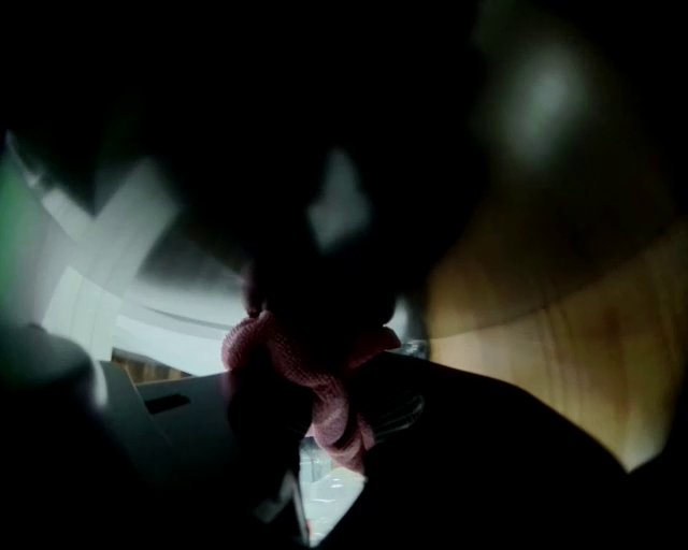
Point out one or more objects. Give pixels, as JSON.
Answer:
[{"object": "cloth", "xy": [312, 376]}]

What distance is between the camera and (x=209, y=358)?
2.501 feet
